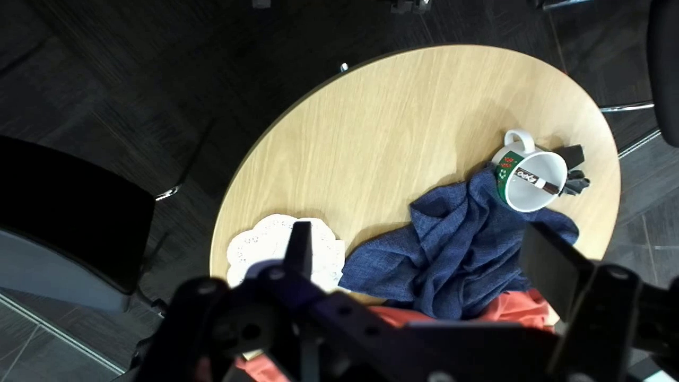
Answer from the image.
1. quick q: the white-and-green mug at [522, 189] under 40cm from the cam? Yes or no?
No.
